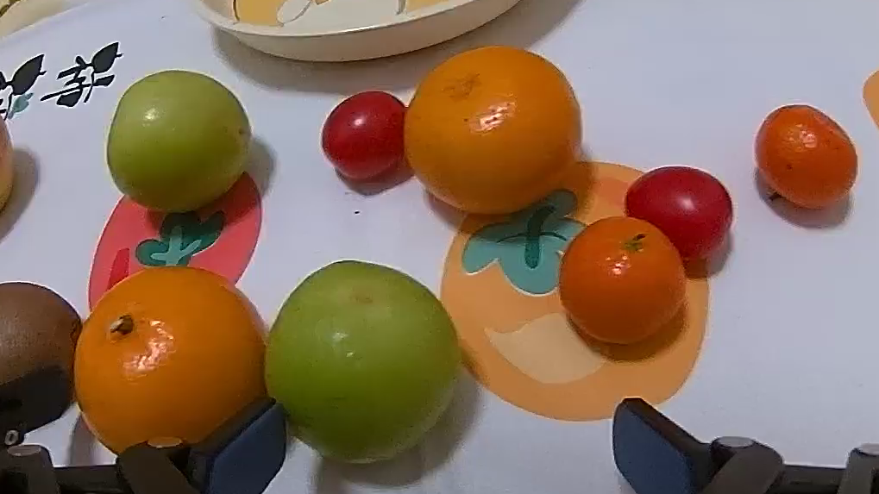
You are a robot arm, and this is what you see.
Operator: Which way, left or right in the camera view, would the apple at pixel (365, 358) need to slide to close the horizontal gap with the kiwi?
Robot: Left
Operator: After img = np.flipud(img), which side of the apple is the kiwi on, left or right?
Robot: Left
